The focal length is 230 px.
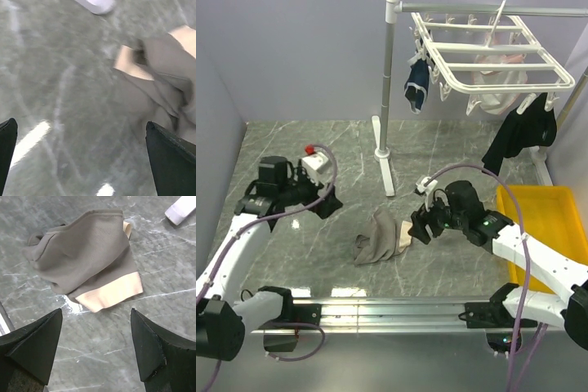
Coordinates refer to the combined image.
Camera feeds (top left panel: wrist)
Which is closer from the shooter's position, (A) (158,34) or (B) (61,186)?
(B) (61,186)

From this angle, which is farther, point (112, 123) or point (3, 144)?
point (112, 123)

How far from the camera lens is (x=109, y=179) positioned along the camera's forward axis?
0.32 metres

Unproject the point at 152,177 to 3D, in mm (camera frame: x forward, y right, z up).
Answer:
(327, 77, -112)

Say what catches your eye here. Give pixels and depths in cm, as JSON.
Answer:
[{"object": "underwear", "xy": [178, 80], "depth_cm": 33.1}]

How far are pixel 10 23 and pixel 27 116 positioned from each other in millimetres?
144

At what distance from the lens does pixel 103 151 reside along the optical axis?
1.067ft

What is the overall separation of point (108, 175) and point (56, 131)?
96mm

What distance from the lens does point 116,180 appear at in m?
0.32

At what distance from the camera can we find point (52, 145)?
31.9cm

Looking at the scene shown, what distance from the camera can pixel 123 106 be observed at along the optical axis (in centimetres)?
34.0

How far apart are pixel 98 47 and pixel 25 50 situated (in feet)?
0.36

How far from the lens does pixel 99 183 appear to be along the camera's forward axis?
12.49 inches

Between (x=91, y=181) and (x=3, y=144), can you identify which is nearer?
(x=3, y=144)

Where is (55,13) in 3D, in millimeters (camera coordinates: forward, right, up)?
(353, -66, 132)

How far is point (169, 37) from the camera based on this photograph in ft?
1.17

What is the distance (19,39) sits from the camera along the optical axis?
1.112ft

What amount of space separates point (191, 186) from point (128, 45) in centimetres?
29.6
